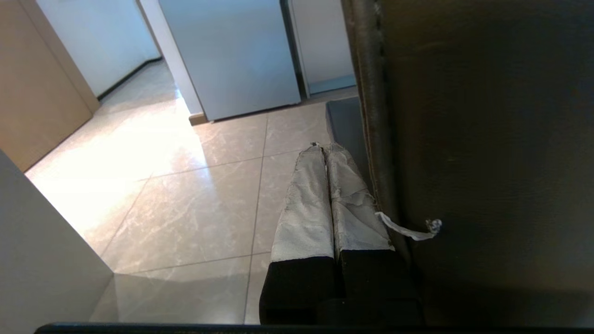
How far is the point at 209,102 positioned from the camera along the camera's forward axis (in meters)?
1.90

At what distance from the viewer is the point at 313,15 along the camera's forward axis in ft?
5.64

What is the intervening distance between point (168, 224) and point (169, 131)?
0.99 metres

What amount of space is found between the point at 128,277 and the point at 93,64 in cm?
305.7

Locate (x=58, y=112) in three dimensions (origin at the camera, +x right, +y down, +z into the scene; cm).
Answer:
(-192.1, -45.3, 237.1)

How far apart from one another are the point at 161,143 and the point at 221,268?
1228mm

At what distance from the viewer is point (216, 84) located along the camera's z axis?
183.2 centimetres

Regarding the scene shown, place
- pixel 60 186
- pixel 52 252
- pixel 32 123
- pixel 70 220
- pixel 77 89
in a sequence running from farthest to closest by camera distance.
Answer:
pixel 77 89 → pixel 32 123 → pixel 60 186 → pixel 70 220 → pixel 52 252

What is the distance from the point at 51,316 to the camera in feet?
2.71

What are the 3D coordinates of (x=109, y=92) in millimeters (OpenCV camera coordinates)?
(-2129, -862, 3346)

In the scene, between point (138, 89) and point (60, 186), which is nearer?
point (60, 186)

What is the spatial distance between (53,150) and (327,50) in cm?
218.8

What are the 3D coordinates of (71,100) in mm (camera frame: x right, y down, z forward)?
(-1943, -579, 2536)

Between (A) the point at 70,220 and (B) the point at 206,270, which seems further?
(A) the point at 70,220

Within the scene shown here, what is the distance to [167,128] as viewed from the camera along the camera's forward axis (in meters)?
2.09

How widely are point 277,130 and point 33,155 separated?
1796mm

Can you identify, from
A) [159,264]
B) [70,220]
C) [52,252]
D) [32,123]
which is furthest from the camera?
[32,123]

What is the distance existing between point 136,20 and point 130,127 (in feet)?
7.21

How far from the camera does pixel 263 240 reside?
106.6 cm

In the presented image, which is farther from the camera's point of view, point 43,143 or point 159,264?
point 43,143

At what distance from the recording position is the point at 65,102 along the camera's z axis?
97.44 inches

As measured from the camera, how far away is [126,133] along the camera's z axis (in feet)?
7.26

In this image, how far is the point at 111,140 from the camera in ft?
7.11
